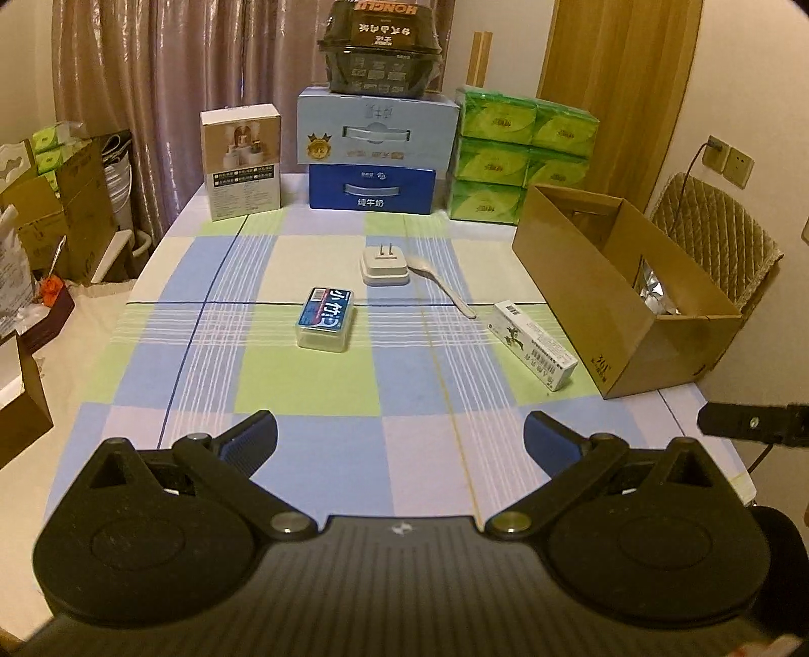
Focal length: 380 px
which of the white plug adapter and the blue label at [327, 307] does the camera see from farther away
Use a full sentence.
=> Looking at the white plug adapter and the blue label at [327, 307], the one further back is the white plug adapter.
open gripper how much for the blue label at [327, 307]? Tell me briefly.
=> The blue label at [327, 307] is roughly 0.050 metres across.
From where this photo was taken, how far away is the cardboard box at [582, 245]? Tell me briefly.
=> The depth of the cardboard box at [582, 245] is 0.428 metres.
